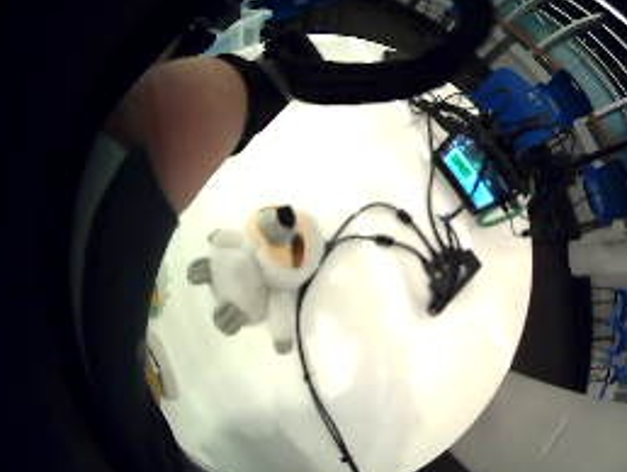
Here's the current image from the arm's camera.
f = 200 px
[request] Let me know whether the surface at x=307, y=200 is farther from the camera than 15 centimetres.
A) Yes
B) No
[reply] A
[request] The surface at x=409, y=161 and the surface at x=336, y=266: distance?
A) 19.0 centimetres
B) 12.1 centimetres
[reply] A
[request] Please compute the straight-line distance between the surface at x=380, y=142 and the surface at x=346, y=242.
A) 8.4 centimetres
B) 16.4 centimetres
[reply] B
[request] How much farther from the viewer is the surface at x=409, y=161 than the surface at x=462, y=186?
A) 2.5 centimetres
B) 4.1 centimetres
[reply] B
